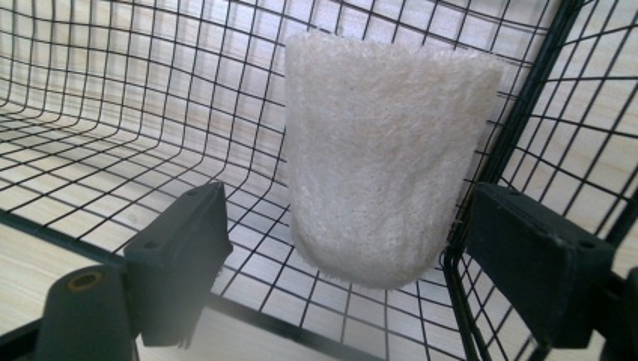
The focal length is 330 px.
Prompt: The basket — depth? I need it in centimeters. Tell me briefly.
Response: It's 17.4 cm away.

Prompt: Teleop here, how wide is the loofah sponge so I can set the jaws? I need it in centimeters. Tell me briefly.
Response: 4.5 cm or so.

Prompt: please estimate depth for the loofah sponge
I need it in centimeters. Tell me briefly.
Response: Somewhere near 7.1 cm.

